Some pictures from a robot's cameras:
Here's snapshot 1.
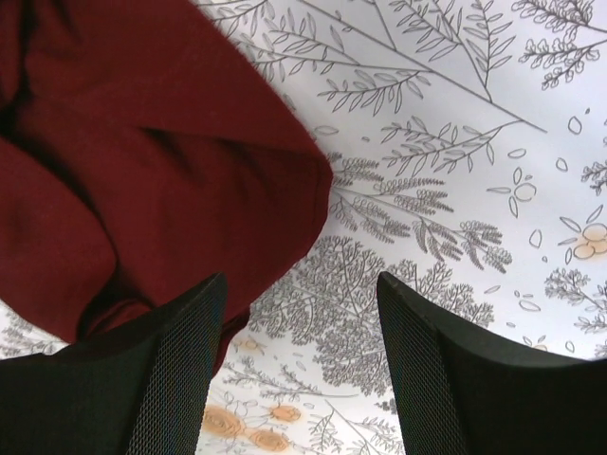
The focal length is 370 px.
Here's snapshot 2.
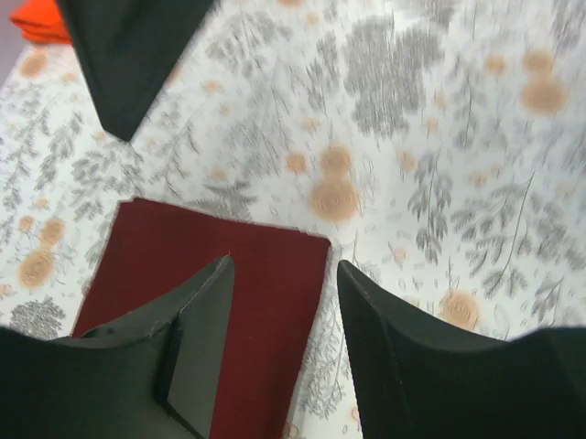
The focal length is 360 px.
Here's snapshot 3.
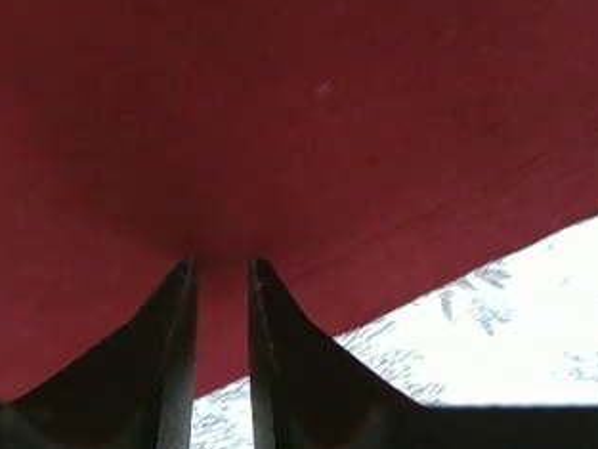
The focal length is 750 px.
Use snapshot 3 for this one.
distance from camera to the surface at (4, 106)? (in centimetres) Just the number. 12.5
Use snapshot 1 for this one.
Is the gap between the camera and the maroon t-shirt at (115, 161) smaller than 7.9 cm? no
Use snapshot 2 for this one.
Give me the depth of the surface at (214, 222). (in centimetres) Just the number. 34.2
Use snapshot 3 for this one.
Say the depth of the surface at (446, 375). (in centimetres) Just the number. 19.2
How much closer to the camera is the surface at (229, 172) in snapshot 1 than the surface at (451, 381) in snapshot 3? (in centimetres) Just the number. 2.9
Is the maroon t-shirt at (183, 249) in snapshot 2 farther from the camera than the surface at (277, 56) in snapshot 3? yes
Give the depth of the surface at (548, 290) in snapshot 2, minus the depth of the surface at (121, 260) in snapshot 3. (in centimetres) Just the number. 12.4
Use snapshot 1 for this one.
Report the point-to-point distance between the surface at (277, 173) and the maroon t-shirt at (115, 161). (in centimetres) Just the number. 7.6
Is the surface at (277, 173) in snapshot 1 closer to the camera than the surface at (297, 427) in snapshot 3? no
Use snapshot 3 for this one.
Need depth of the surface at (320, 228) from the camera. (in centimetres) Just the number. 15.1
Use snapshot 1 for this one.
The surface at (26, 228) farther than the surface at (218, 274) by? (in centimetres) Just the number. 4.7
